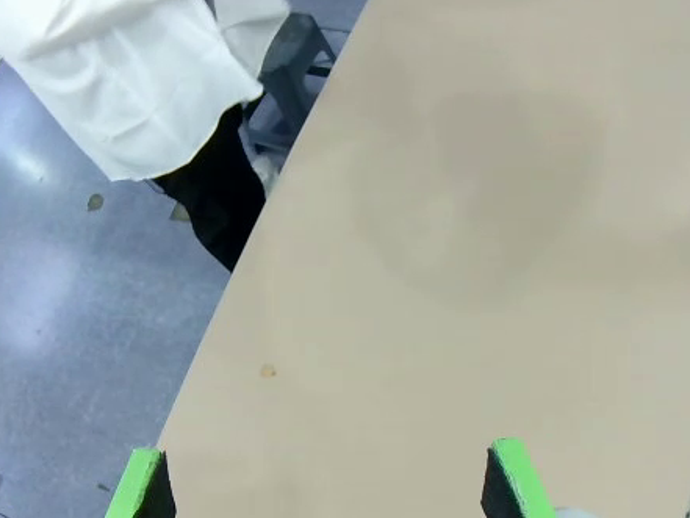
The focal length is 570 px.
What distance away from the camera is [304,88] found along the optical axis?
1.733 meters

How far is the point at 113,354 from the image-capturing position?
178.4 centimetres

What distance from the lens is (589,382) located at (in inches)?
22.20

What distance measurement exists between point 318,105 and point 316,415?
461mm

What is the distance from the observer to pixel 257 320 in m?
0.689

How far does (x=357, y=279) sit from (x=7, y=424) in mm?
1750

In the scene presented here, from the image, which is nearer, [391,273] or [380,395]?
[380,395]

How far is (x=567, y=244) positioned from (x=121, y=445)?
150.5 cm

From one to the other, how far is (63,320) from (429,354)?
1.713 metres

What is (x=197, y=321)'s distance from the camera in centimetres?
176.1

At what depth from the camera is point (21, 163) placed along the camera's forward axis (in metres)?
2.401

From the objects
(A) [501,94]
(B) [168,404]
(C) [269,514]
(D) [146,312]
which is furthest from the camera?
(D) [146,312]

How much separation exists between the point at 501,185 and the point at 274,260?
305mm

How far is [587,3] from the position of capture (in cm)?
82.3

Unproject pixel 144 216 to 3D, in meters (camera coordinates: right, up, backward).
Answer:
(-0.744, 0.165, -2.025)

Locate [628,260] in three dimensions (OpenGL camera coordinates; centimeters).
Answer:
(33.5, 0.3, -61.6)

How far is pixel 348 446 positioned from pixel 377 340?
12.6cm

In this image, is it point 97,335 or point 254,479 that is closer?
point 254,479

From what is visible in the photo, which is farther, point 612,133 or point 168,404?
point 168,404

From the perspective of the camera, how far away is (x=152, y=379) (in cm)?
170.3

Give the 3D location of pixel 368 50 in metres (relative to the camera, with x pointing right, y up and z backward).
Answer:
(0.039, 0.334, -0.869)

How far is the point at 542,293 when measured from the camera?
0.622m

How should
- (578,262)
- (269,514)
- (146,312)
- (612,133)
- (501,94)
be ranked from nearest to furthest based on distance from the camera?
(269,514) → (578,262) → (612,133) → (501,94) → (146,312)
